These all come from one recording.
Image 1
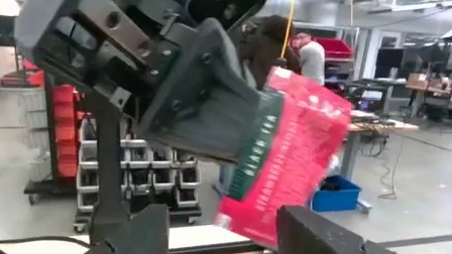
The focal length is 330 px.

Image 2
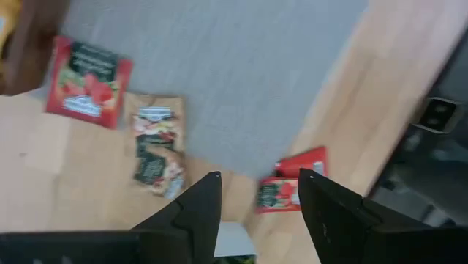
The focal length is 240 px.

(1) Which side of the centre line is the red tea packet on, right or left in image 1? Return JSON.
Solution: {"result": "right"}
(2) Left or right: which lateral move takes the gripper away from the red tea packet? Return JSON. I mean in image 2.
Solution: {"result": "right"}
